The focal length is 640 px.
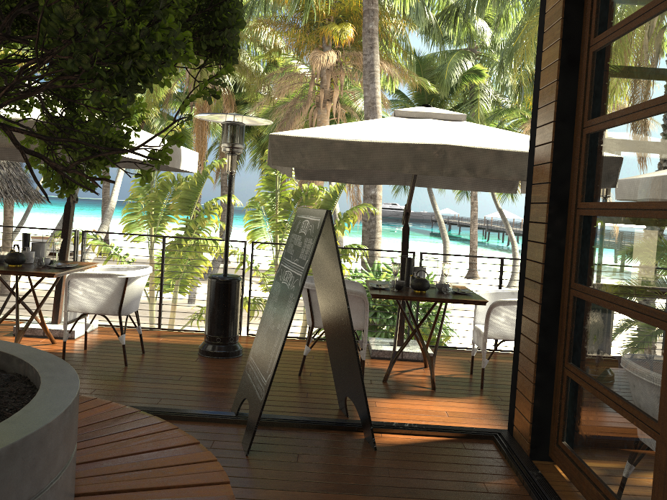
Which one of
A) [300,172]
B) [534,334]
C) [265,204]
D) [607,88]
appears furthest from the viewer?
[265,204]

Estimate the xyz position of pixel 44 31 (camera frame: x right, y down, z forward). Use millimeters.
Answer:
(-496, -376, 1090)

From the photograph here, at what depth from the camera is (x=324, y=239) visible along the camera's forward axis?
385 centimetres

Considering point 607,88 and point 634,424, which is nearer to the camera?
point 634,424

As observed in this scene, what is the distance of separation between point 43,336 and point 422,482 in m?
4.18

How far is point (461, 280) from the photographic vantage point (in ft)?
120

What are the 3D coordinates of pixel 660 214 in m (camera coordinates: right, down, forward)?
(1.36, -0.15, 2.65)

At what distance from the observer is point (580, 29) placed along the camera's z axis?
3599 mm

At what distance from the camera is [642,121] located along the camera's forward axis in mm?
2865

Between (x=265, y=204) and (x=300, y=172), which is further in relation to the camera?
(x=265, y=204)

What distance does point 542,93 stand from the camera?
3.87m

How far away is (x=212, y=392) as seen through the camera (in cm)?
469

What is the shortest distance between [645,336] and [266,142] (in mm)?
30558

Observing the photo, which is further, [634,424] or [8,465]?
[634,424]

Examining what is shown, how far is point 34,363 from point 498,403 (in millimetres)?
3647

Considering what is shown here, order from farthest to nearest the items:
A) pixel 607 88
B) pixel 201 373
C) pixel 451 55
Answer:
pixel 451 55, pixel 201 373, pixel 607 88

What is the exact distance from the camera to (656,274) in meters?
2.68

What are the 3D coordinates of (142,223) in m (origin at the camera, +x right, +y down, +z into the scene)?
(-3.59, -0.50, 11.96)

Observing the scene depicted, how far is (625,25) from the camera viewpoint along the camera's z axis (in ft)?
10.1

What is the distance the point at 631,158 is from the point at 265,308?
7.89 ft

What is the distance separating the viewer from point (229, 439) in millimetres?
3812

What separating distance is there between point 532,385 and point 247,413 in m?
1.79

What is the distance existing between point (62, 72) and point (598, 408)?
9.36ft
